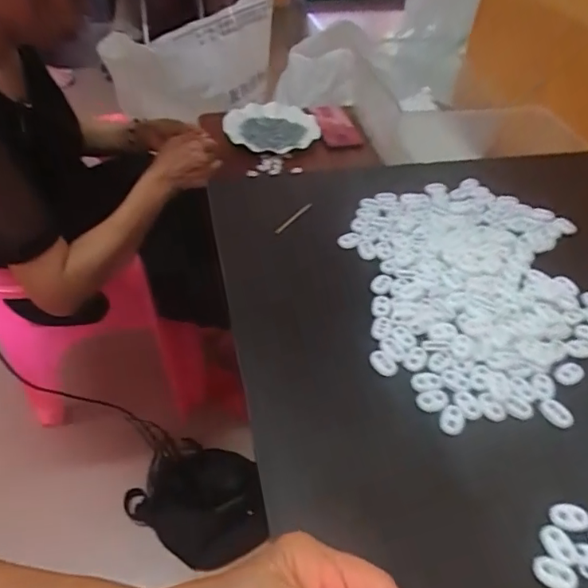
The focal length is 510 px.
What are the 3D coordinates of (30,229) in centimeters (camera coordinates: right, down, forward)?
(-35.3, -8.6, 68.7)

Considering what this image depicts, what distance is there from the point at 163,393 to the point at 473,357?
0.814m

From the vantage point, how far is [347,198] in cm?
51.8

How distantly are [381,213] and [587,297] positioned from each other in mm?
202

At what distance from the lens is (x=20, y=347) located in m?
1.005

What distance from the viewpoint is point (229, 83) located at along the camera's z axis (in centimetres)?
154.2

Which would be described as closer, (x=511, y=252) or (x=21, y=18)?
(x=511, y=252)

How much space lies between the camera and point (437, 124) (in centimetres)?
88.1

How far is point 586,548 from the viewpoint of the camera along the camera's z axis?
12.20 inches

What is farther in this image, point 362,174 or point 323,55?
point 323,55

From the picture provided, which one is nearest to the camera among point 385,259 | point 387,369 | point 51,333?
point 387,369

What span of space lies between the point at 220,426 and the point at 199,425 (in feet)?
0.150

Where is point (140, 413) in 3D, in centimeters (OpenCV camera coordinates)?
(-33.1, 25.9, 110.7)

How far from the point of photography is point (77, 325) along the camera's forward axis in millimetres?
963

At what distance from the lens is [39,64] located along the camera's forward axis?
0.875 metres

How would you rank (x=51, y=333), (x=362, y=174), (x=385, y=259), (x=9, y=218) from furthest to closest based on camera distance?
(x=51, y=333), (x=9, y=218), (x=362, y=174), (x=385, y=259)

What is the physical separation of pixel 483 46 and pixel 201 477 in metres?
1.214

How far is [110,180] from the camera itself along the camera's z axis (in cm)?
112.8

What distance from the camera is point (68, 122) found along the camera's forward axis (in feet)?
3.330

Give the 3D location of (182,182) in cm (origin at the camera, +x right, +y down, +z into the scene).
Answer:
(-18.2, -18.2, 83.3)

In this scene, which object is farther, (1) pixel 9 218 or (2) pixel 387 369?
(1) pixel 9 218

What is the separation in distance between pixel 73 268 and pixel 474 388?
2.047 feet

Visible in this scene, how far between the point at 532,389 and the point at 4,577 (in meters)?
0.360
